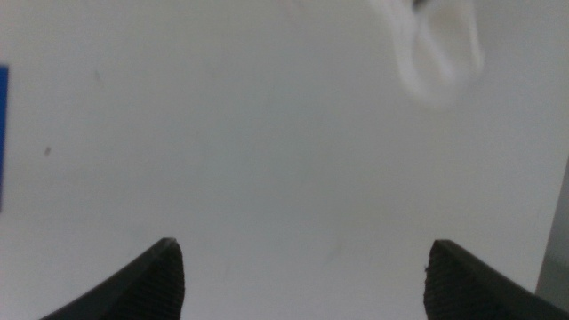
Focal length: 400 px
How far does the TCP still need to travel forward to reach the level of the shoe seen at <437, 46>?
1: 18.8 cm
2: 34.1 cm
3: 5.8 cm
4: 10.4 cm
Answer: 1: 18.8 cm
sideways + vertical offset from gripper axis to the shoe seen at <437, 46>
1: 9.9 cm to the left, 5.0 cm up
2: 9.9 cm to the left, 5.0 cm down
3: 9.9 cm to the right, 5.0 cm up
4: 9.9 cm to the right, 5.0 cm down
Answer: 3: 9.9 cm to the right, 5.0 cm up
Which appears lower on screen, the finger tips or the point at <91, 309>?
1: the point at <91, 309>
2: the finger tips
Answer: 1: the point at <91, 309>
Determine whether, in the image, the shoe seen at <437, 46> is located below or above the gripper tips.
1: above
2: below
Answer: 1: above
